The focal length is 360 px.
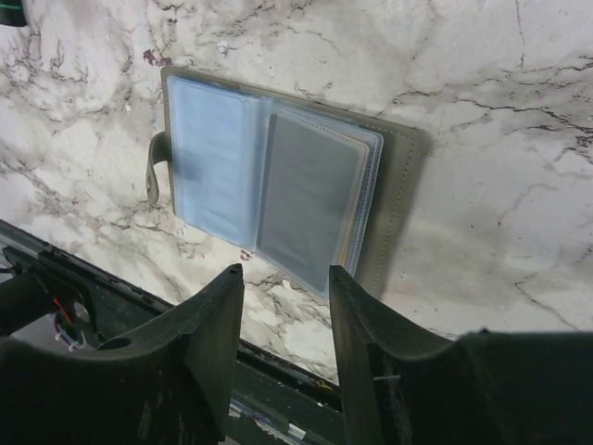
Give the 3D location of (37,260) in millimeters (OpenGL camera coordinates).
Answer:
(-340, -45, -466)

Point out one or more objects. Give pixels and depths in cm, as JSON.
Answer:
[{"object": "card holder", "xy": [279, 184], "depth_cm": 21.0}]

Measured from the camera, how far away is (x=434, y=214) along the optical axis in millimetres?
170

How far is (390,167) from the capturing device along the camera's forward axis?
17.2cm

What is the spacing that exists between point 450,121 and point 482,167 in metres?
0.023

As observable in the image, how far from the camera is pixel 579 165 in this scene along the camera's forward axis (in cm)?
13.3

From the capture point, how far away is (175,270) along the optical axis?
1.014 feet

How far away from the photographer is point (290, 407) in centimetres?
30.6

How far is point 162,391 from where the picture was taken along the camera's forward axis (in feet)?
0.207

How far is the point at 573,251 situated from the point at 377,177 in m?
0.087

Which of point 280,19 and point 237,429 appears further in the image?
point 237,429

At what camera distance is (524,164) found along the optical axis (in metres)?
0.142

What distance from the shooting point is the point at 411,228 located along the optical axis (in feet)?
0.588

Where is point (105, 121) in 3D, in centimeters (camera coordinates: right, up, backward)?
(-14.9, 7.9, -27.5)

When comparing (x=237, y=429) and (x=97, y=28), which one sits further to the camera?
(x=237, y=429)

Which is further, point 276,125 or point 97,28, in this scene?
point 97,28

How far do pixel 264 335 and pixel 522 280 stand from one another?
18.4cm

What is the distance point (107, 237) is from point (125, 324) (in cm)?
11.6
